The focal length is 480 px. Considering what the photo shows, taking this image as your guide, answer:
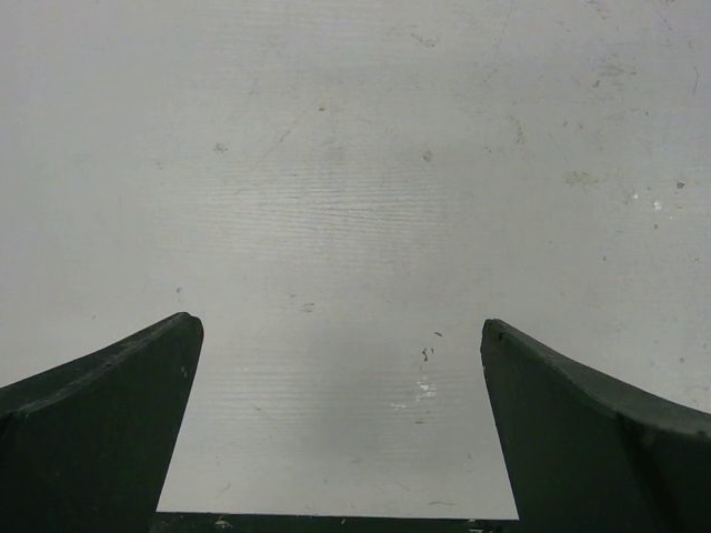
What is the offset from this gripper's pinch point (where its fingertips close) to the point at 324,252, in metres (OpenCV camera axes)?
(-0.015, -0.028, 0.169)

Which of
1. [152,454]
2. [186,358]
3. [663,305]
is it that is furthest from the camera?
[663,305]

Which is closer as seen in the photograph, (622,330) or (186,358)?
(186,358)

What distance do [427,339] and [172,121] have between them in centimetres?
22.3

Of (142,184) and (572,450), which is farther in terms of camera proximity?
(142,184)

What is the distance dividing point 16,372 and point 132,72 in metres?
0.22

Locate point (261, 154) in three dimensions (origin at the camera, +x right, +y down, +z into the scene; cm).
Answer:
(-6.2, -7.4, 31.9)

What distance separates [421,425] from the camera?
1.033 feet

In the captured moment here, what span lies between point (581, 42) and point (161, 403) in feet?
1.09

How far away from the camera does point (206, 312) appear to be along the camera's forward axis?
0.32 meters

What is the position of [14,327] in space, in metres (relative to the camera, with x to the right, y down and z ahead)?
(-0.230, 0.041, 0.320)

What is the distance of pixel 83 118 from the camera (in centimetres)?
32.2

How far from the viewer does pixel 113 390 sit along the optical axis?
97 mm

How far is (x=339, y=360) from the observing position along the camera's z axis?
317 mm

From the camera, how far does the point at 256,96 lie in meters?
0.32

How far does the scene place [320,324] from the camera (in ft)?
1.04

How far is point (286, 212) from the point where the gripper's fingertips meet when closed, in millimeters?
182

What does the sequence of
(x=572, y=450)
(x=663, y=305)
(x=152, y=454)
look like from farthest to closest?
1. (x=663, y=305)
2. (x=152, y=454)
3. (x=572, y=450)

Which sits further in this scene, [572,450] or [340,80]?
[340,80]

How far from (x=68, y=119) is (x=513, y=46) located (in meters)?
0.30

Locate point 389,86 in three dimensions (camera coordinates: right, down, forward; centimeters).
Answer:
(2.2, -11.9, 31.9)

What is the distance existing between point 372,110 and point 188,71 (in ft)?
0.41

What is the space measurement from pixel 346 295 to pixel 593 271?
0.16 meters

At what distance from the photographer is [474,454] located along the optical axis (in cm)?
31.4

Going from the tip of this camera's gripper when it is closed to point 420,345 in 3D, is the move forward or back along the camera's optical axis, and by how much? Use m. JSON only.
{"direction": "forward", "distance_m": 0.167}

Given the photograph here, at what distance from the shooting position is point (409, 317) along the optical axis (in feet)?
1.04

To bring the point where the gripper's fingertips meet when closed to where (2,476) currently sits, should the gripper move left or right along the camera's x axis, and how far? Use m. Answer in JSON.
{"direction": "left", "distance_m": 0.045}
